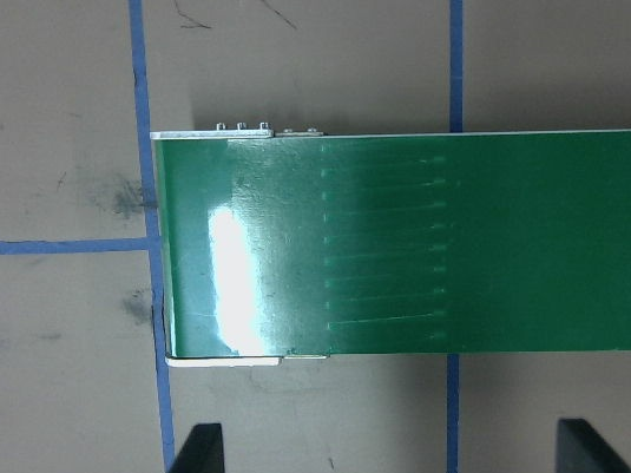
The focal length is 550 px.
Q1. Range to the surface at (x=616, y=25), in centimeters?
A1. Depth: 40.3 centimeters.

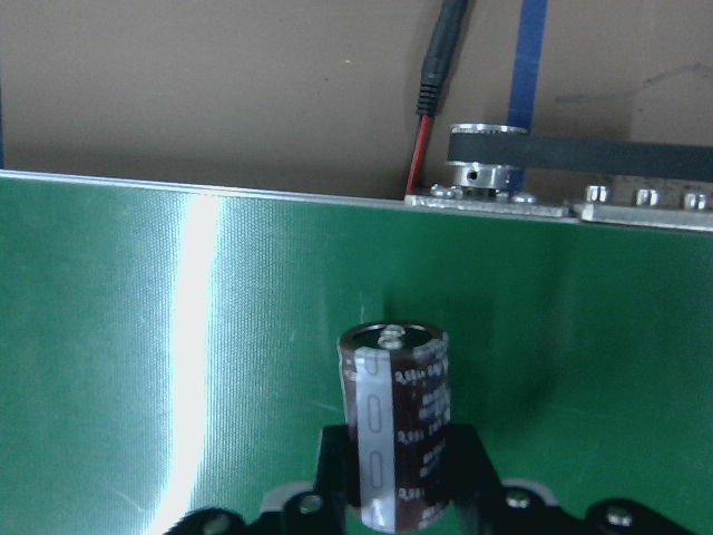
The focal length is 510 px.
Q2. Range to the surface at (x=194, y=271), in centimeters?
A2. Depth: 17.6 centimeters.

